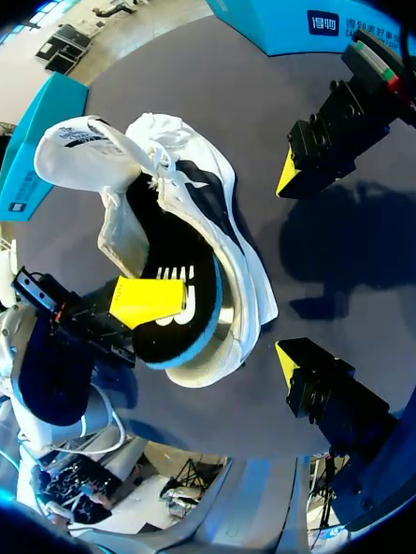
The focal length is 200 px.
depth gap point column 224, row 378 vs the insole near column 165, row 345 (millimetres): 129
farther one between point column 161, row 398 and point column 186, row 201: point column 161, row 398
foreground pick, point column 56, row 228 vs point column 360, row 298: point column 360, row 298
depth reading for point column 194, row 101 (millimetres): 194
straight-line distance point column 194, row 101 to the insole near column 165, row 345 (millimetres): 299
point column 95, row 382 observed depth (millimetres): 353
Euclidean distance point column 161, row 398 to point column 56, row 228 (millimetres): 412
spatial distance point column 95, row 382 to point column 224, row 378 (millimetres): 326
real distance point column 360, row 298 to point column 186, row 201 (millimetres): 195
